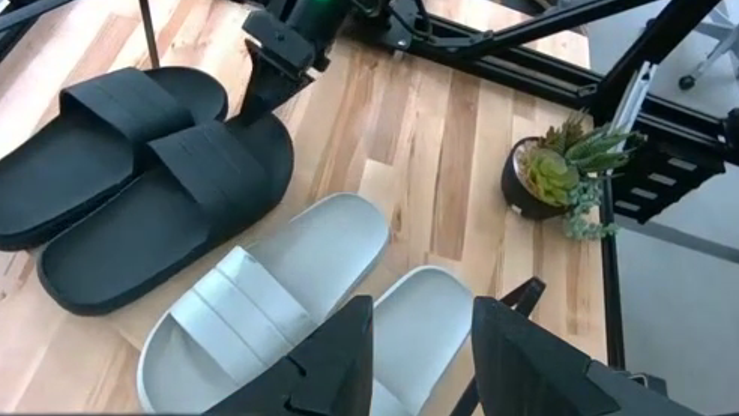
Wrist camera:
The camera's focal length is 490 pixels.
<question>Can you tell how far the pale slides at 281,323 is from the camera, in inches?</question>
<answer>14.0 in.</answer>
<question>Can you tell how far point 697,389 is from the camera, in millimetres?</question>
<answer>1512 mm.</answer>
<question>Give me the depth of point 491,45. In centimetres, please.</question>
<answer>67.2 cm.</answer>
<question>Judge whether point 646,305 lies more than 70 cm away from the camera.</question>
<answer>Yep.</answer>
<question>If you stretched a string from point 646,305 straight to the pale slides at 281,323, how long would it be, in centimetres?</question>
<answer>167.0 cm.</answer>
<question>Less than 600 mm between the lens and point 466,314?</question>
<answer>Yep.</answer>
